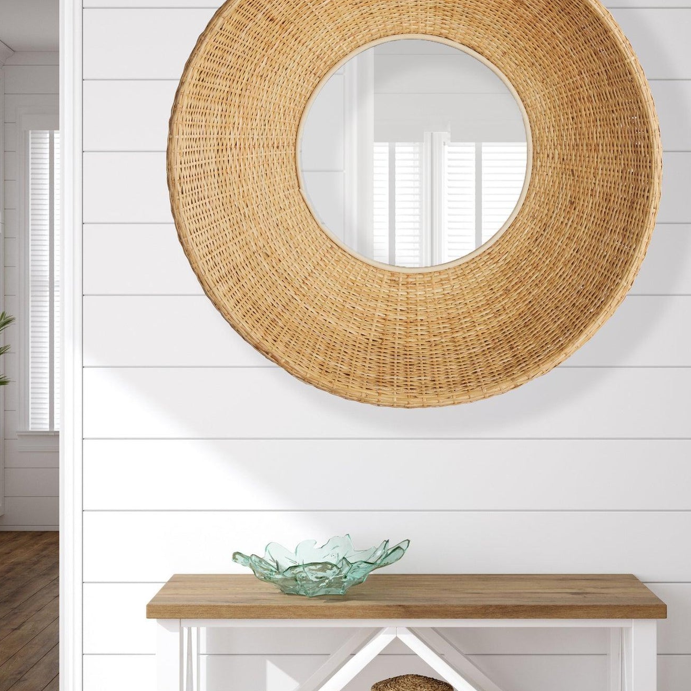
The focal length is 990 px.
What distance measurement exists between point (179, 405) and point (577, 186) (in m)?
1.05

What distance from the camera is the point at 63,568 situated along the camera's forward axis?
2.30 m

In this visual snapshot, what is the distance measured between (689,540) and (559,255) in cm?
73

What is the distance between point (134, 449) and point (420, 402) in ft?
2.21

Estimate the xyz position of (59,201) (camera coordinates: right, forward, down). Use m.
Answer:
(-1.86, 6.58, -0.94)

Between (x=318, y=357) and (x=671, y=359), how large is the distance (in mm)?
822

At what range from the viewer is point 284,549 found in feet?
7.27

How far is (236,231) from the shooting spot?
2299 mm

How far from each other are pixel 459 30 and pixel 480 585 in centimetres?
125

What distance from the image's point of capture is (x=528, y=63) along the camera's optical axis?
2.28 meters

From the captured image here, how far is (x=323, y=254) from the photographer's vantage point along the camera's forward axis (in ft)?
7.51

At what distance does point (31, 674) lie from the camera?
3.33m

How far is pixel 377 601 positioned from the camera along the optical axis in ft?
6.63

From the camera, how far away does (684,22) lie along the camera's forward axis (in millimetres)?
2299

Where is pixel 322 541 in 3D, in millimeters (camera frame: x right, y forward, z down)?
(-55, 2319, 459)

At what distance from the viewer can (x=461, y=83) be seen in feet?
7.48

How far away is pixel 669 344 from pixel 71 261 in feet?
4.59

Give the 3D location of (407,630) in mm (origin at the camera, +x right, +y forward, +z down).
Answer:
(129, 2036, 591)
